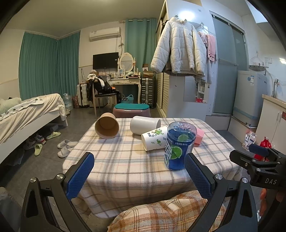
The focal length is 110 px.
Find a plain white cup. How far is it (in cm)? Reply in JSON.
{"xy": [144, 125], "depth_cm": 38.5}
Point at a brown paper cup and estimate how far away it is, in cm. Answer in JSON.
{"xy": [106, 127], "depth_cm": 44.4}
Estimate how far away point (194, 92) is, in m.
1.43
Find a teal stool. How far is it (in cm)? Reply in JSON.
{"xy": [131, 110], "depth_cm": 89.3}
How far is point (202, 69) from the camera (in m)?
0.92
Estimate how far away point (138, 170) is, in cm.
25.5
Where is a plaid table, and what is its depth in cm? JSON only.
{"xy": [125, 160], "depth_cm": 28.9}
